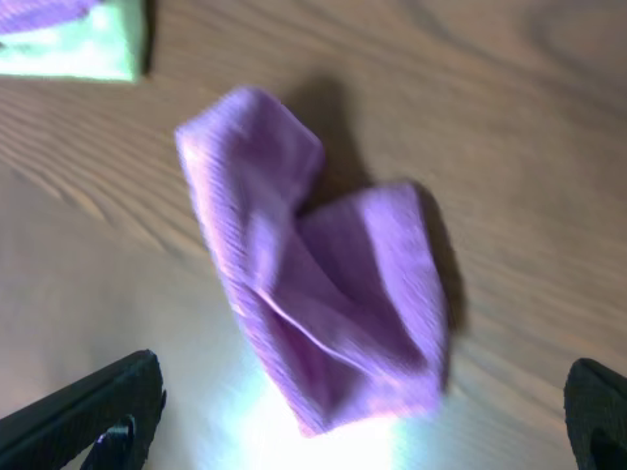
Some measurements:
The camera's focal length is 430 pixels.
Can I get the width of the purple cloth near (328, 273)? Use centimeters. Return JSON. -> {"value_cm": 13.3}
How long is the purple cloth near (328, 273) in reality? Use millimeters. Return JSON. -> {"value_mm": 222}
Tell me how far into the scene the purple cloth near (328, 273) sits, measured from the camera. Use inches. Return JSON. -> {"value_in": 11.7}
